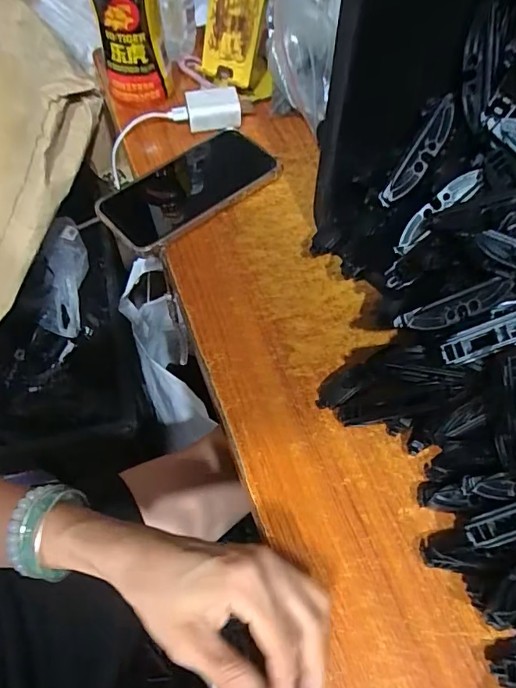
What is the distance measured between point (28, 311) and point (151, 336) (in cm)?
20.7

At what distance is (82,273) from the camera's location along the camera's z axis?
33.01 inches

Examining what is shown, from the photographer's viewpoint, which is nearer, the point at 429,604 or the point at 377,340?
the point at 429,604

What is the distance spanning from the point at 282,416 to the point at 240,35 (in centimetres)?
40.4

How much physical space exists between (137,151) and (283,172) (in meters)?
0.179

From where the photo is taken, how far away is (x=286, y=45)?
1.622ft

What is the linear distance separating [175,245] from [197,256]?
0.024 meters

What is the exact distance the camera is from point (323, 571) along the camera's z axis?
28.2 centimetres

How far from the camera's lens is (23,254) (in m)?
0.682

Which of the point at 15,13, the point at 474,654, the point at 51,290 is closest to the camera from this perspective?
the point at 474,654

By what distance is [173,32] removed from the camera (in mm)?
606

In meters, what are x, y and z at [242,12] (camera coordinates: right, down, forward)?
(-0.018, -0.312, 0.531)

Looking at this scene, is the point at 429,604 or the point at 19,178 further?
the point at 19,178

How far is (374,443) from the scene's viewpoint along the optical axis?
33.7 cm

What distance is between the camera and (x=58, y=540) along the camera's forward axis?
0.852 ft

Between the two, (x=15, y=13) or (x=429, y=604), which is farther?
(x=15, y=13)

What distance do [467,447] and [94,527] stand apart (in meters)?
0.240

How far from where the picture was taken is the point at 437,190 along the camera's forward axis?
37.7cm

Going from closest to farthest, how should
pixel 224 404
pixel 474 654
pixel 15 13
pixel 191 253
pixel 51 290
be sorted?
pixel 474 654
pixel 224 404
pixel 191 253
pixel 15 13
pixel 51 290

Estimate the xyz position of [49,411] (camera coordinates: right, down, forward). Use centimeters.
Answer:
(-33.6, 11.6, 73.7)

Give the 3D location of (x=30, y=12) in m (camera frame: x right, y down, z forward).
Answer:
(-0.297, -0.412, 0.687)

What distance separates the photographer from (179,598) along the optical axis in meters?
0.214
